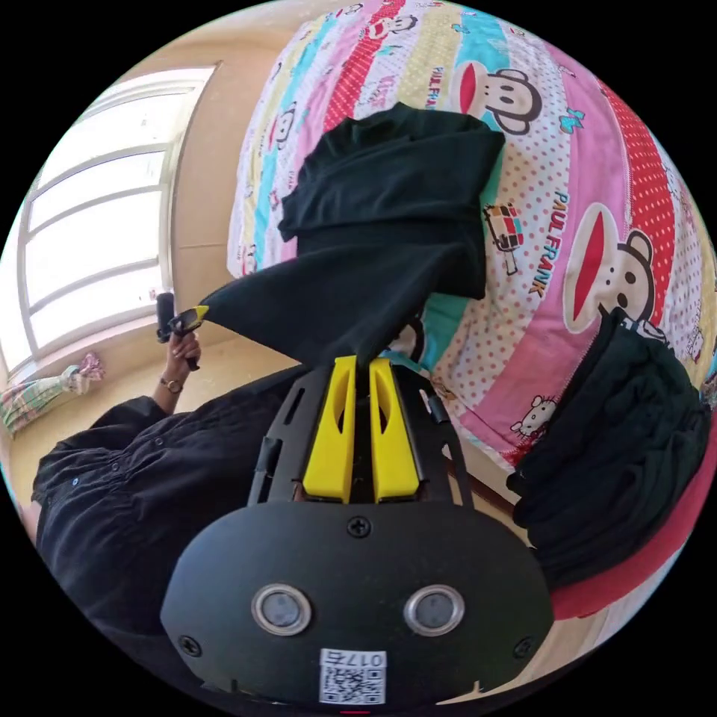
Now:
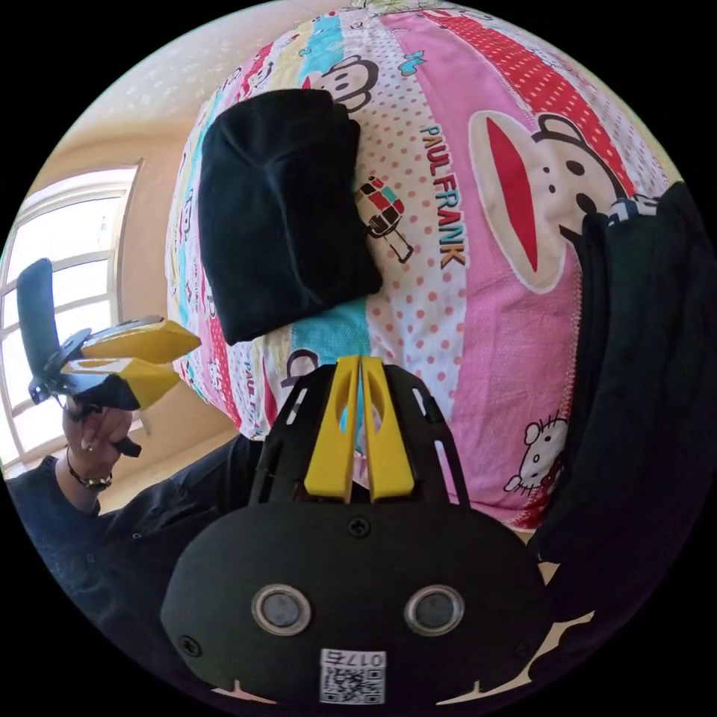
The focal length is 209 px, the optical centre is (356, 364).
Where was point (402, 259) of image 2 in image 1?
[509, 273]
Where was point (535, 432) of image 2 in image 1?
[538, 401]
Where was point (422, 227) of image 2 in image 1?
[528, 262]
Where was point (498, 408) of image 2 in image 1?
[524, 379]
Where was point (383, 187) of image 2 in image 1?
[515, 217]
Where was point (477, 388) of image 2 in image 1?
[518, 364]
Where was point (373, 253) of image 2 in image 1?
[493, 259]
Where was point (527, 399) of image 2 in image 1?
[540, 381]
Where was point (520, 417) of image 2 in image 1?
[533, 390]
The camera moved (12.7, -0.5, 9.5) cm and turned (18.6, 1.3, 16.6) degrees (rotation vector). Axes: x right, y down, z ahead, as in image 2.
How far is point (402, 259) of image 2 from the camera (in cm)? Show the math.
In image 1: (509, 273)
Lens distortion: too large to triangulate
Depth by eye ≈ 16.5 cm
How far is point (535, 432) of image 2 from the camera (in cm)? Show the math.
In image 1: (538, 401)
Lens distortion: too large to triangulate
Depth by eye ≈ 12.8 cm
